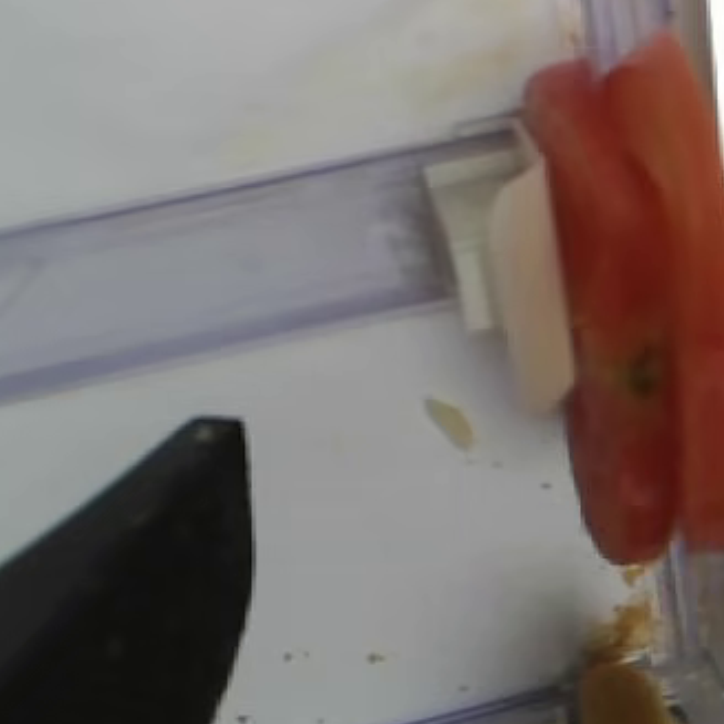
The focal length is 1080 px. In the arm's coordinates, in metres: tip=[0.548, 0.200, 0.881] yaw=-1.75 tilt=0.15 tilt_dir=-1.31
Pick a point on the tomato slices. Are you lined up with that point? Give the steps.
Tomato slices: at (647, 296)
Going straight down, the gripper lands at: (458, 300)
Error right in the image ≈ 0.029 m
Error up in the image ≈ 0.004 m
Image right, in the arm's axes = (cos(yaw), sin(yaw)) = (cos(-1.75), sin(-1.75)) = (-0.178, -0.984)
Image up, in the arm's axes = (-sin(yaw), cos(yaw)) = (0.984, -0.178)
Move = error right × image right + error up × image up = 0.029 × (-0.178, -0.984) + 0.004 × (0.984, -0.178) = (-0.001, -0.029) m
New position = tip + move = (0.548, 0.200) + (-0.001, -0.029) = (0.547, 0.171) m
Length of the move = √((-0.001)² + (-0.029)²) = 0.029 m
Lined up (within 0.02 m)? 0.029 ≥ 0.02, so no
